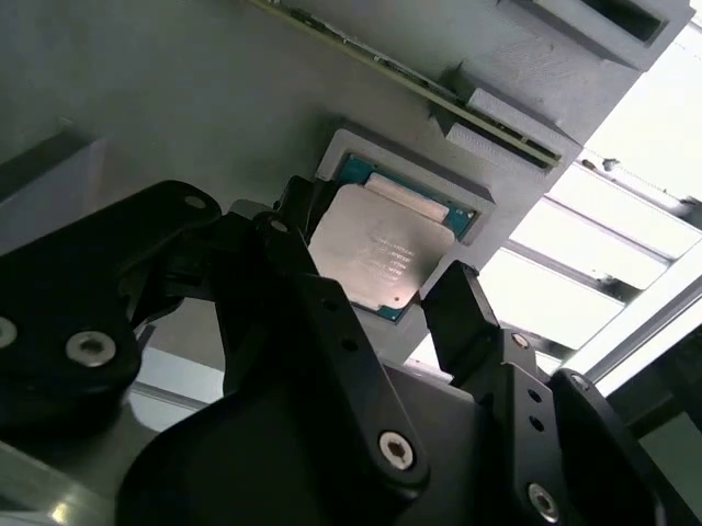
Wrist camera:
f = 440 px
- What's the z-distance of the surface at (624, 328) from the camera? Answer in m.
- 0.192 m or so.
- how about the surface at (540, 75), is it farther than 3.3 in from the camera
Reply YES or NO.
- YES
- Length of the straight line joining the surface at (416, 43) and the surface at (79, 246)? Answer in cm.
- Approximately 10.2 cm.
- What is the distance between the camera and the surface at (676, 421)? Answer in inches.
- That's 57.9 in.
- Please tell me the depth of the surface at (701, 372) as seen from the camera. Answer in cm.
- The depth is 129.4 cm.
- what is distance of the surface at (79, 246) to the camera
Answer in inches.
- Roughly 2.9 in from the viewpoint.
